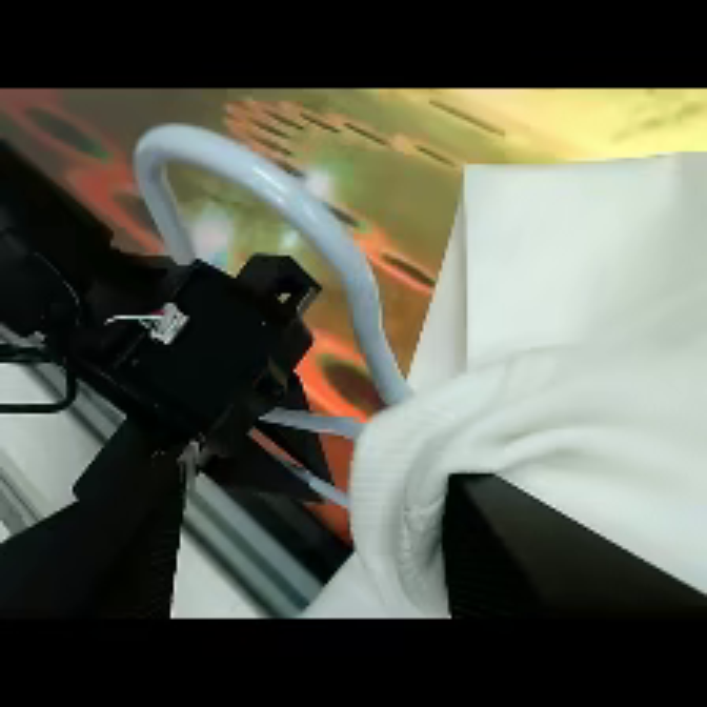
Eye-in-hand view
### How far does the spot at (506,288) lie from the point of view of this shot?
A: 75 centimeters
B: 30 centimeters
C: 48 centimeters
C

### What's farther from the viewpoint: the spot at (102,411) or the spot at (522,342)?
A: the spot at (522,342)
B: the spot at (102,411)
B

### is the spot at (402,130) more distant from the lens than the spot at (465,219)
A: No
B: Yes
B

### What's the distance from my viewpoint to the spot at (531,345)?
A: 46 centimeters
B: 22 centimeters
A

